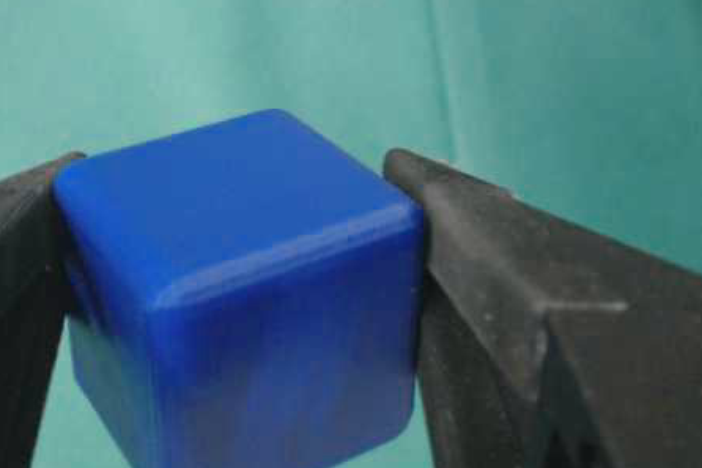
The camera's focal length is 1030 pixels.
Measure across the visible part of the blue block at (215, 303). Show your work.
True size ≈ 4.5 cm
Edges: (71, 320), (419, 281)
Apparent size = sqrt((419 - 71)^2 + (320 - 281)^2) = 350 px
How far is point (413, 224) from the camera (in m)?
0.13
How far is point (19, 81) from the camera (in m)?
0.41
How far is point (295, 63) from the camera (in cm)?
43.1
